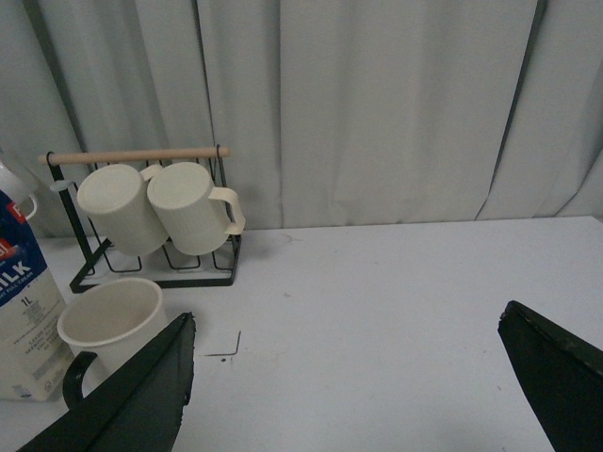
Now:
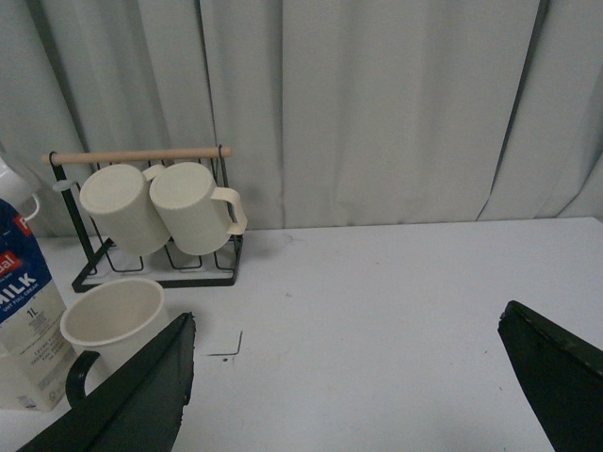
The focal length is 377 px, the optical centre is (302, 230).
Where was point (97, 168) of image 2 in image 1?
[95, 168]
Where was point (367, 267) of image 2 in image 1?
[366, 267]
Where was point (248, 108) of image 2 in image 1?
[246, 108]
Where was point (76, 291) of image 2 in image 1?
[74, 292]
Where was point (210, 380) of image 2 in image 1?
[208, 381]
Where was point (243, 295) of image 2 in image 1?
[241, 295]
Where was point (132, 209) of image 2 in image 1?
[130, 209]
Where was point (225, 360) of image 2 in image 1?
[223, 360]
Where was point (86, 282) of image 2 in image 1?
[83, 282]
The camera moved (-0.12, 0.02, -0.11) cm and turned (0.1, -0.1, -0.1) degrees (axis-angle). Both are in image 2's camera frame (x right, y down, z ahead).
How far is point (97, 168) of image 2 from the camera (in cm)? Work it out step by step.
In image 1: (95, 168)
Lens distortion: small
Corrected for the turn = (95, 168) rotated by (-0.1, 0.1, 0.1) degrees = (96, 168)
Parallax in x = 96 - 97 = -1 px, too small to triangulate
Depth ≈ 51.8 cm
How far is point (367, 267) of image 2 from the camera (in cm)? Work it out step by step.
In image 1: (366, 267)
Lens distortion: small
Corrected for the turn = (366, 267) rotated by (-0.1, 0.1, 0.1) degrees = (367, 268)
Parallax in y = 268 - 267 = 1 px, too small to triangulate
Depth ≈ 55.2 cm
